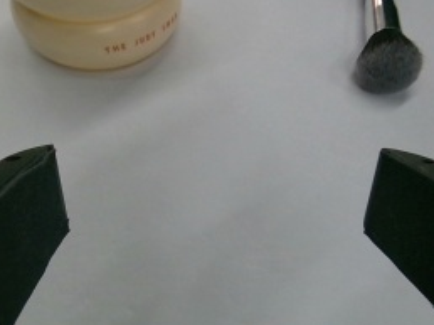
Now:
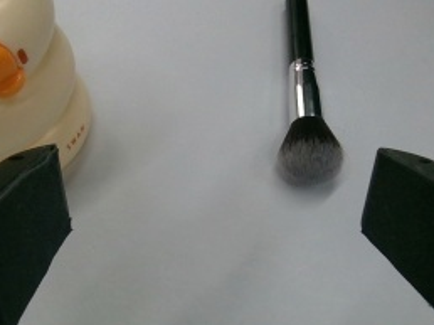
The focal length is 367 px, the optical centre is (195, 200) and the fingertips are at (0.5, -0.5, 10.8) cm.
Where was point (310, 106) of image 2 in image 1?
[388, 20]
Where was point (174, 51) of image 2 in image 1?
out of view
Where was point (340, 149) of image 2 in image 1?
[421, 54]
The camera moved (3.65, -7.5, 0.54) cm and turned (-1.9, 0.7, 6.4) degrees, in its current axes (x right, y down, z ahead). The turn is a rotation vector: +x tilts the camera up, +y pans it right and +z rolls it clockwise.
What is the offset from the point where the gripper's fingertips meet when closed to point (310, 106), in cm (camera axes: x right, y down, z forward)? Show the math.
In image 1: (388, 20)
Lens distortion: small
Corrected for the turn = (388, 20) rotated by (1.9, -0.7, -6.4) degrees = (364, -15)
Parallax in y = -15 - 106 = -121 px
Pixels from centre = -15 - 200 = -215 px
Depth = (focal length * move down - pixels from centre * move ahead) / parallax = (367 * (-7.5) - (-215) * 0.54) / (-121) = (-2752.5 - (-116.1)) / (-121) = -2636.4 / (-121) = 21.8 cm
Right of the camera = (x - centre x) * depth / focal length = (310 - 195) * 21.8 / 367 = 6.8 cm
Down from the camera = (y - centre y) * depth / focal length = (106 - 200) * 21.8 / 367 = -5.6 cm
Offset = (right, down, depth) - fingertips = (6.8, -5.6, 21.8) - (0.5, -0.5, 10.8) = (6.3, -5.1, 11.0) cm
Between the fingers? no
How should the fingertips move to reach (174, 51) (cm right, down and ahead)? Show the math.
In image 1: out of view, so can't triangulate
Depth: about 26.5 cm
Right of the camera = (x - centre x) * depth / focal length = (174 - 195) * 26.5 / 367 = -1.5 cm
Down from the camera = (y - centre y) * depth / focal length = (51 - 200) * 26.5 / 367 = -10.8 cm
Offset = (right, down, depth) - fingertips = (-1.5, -10.8, 26.5) - (0.5, -0.5, 10.8) = (-2.0, -10.3, 15.7) cm
Between the fingers? no
